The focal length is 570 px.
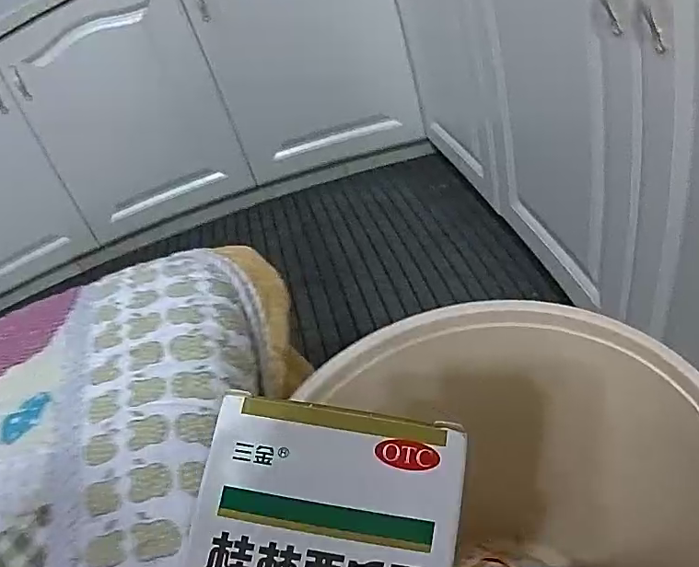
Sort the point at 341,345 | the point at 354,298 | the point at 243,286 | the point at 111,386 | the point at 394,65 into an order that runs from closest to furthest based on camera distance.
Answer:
the point at 111,386
the point at 243,286
the point at 341,345
the point at 354,298
the point at 394,65

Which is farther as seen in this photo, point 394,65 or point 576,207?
point 394,65

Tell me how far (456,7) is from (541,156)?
0.336 m

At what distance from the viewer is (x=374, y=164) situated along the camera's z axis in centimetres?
152.6

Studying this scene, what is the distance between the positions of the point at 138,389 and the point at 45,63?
1.260m

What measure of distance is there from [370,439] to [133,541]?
12.8cm

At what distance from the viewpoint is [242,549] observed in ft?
0.304

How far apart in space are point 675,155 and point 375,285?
27.25 inches

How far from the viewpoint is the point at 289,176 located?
150.4 centimetres

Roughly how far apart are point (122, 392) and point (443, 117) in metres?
1.203

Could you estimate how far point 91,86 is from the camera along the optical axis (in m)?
1.234

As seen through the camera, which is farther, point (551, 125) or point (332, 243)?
point (332, 243)

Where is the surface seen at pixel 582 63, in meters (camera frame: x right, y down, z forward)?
(0.287, -0.291, 0.635)

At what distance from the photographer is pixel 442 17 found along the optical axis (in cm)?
104.3

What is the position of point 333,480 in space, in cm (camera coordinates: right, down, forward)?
(-0.3, 3.6, 10.1)

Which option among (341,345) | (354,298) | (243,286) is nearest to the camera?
(243,286)

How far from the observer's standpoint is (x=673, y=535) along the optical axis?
28.9 cm

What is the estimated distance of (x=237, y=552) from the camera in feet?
0.303

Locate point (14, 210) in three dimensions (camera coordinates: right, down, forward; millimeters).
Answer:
(-878, -254, 1347)

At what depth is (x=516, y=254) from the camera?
1.106m

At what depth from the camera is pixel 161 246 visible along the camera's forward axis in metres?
1.476

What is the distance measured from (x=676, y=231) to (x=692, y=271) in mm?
46

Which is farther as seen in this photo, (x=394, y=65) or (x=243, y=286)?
(x=394, y=65)
